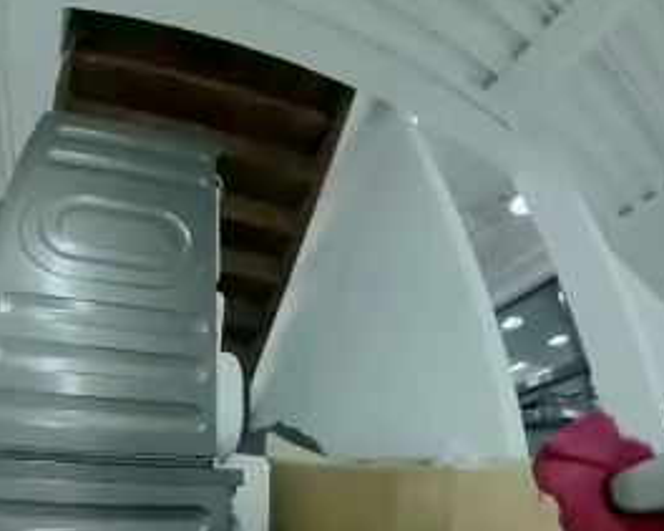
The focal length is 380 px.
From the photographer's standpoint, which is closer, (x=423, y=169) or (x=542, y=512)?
(x=542, y=512)

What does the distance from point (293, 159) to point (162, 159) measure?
1.072 m

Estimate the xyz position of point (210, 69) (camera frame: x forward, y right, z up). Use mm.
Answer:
(1608, -481, 879)

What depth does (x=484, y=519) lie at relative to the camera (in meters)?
0.482

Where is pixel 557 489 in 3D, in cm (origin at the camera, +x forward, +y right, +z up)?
(19.8, 14.4, -12.3)

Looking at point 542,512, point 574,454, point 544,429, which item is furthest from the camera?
point 544,429

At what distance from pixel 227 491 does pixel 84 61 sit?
165.1cm

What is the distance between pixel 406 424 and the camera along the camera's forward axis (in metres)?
1.284

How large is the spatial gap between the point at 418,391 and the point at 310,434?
0.741m

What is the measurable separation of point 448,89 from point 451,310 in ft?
3.485

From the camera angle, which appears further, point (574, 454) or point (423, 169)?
point (423, 169)

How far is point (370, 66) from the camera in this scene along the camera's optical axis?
1629 mm

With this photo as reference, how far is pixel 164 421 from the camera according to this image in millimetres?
555

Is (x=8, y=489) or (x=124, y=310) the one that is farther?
(x=124, y=310)

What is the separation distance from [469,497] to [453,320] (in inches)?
31.77

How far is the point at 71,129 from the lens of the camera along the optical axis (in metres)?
0.801

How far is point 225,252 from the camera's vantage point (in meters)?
1.920

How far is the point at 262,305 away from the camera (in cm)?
212.9

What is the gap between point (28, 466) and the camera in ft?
1.282

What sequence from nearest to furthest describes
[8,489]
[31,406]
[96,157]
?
[8,489] → [31,406] → [96,157]

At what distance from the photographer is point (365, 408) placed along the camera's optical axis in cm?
148.8

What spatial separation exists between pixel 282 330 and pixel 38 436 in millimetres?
1838

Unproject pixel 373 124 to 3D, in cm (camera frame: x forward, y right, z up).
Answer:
(191.7, 20.9, 67.7)
